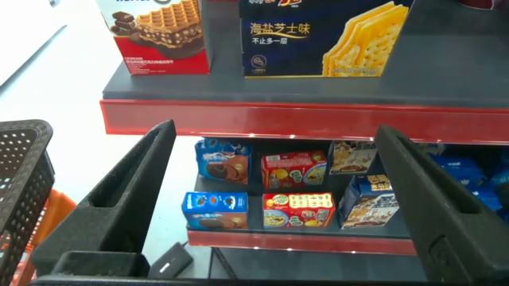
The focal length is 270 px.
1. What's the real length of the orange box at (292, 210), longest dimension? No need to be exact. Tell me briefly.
It's 148mm long.
